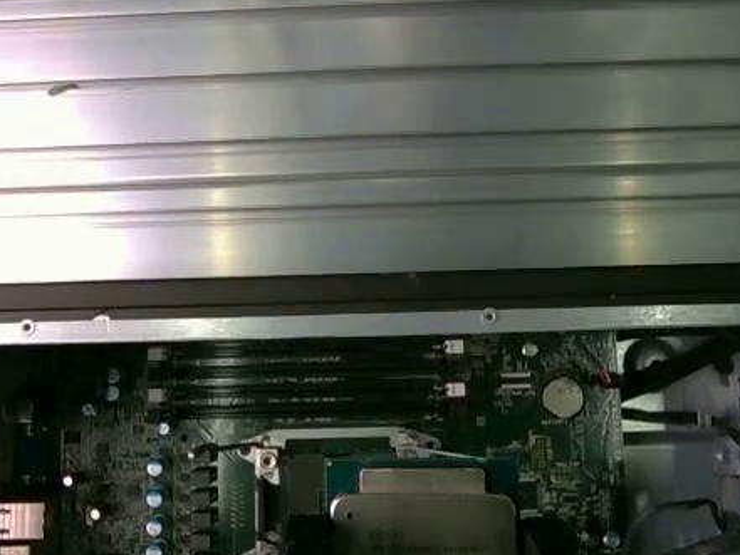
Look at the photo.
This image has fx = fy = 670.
> For this image, determine the depth of pixel x=291, y=175.
Roughly 38.5 cm.
> Measure pixel x=494, y=24 to pixel x=413, y=497, straight line.
Straight line: 31.1 cm.
> Estimate the distance from the camera to pixel x=413, y=497.
Looks like 15.5 cm.
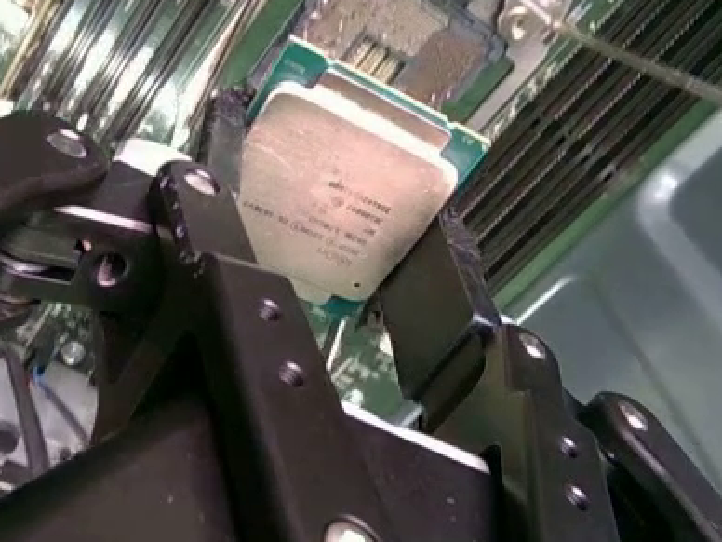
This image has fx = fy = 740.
> For this image, determine the depth of pixel x=110, y=23.
Roughly 18.0 cm.
> Measure pixel x=553, y=215 to pixel x=64, y=388, straight line.
Straight line: 18.7 cm.
> Estimate the distance from the camera to pixel x=404, y=54.
Looks like 19.6 cm.
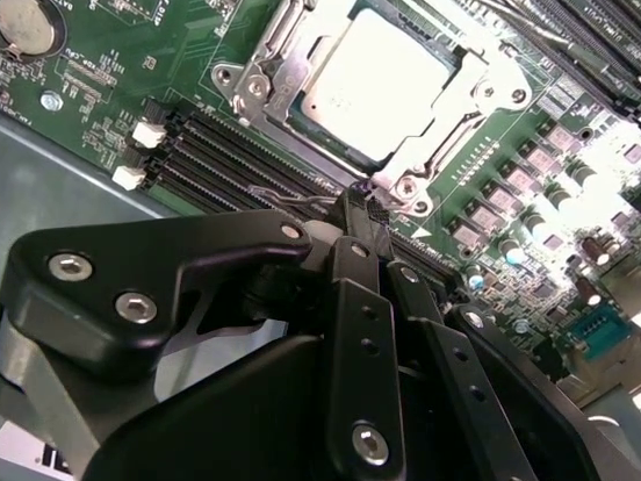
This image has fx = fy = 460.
> For this image, determine the depth of pixel x=459, y=4.
Roughly 15.4 cm.
> Measure pixel x=13, y=294 to pixel x=589, y=473, straight line.
Straight line: 10.1 cm.
> Estimate the distance from the camera to pixel x=13, y=294.
Looks like 6.9 cm.
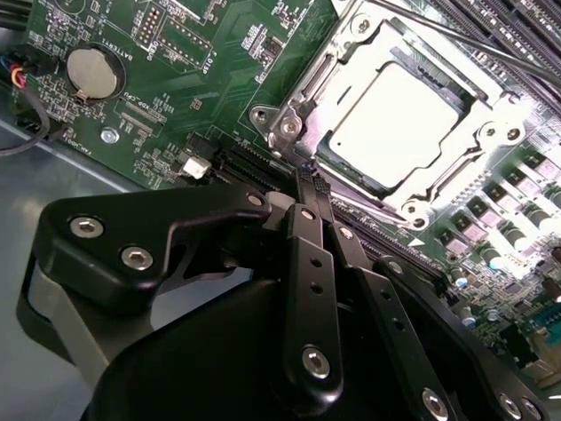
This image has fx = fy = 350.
> For this image, determine the depth of pixel x=98, y=266.
Roughly 6.7 cm.
> Measure pixel x=557, y=73 to pixel x=526, y=227, straight line.
Straight line: 7.4 cm.
> Estimate the distance from the camera to pixel x=557, y=73.
Looks like 13.7 cm.
